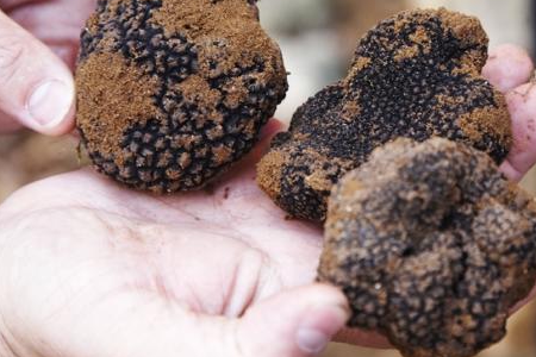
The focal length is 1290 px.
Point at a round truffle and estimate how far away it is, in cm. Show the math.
Position in the image: (388, 106)
Edges: (260, 185), (486, 49)
Size in pixels = sqrt((486 - 260)^2 + (185 - 49)^2) = 264 px
Real size: about 7.2 cm
Distance = focal length * real size / size in pixels = 1290 * 7.2 / 264 = 35.2 cm
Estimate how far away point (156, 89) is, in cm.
35.0
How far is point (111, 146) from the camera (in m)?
0.352
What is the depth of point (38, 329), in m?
0.314
